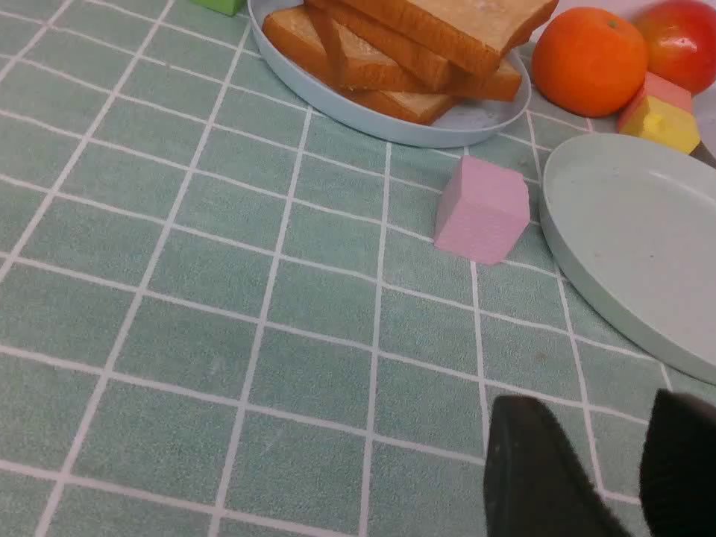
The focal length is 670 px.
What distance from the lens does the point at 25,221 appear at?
0.842 feet

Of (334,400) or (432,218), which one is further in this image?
(432,218)

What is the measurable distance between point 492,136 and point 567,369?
17.6 cm

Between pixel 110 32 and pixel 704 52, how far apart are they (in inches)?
15.34

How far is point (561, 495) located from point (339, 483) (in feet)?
0.480

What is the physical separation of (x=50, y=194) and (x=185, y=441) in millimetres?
123

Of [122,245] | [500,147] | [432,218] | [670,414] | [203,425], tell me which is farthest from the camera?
[500,147]

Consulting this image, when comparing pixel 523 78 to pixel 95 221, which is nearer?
pixel 95 221

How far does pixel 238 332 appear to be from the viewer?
25.3 centimetres

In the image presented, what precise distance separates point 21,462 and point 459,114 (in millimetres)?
307

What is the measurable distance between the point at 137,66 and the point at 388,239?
0.161 metres

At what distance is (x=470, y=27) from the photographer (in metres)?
0.345

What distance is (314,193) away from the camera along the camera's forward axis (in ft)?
1.068

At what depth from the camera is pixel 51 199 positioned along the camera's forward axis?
0.882ft

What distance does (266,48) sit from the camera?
37.9cm

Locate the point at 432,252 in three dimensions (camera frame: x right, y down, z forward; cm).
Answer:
(3.6, -0.8, 32.4)

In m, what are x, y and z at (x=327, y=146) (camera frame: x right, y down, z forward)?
(-0.016, -0.065, 0.357)

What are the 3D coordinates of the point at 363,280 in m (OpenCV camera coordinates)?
(0.002, 0.005, 0.296)

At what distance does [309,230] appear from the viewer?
1.003ft

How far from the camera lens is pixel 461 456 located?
24.5 cm

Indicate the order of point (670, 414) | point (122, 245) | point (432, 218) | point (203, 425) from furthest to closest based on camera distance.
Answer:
point (432, 218) → point (122, 245) → point (203, 425) → point (670, 414)

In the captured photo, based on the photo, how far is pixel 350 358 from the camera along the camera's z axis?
262 mm
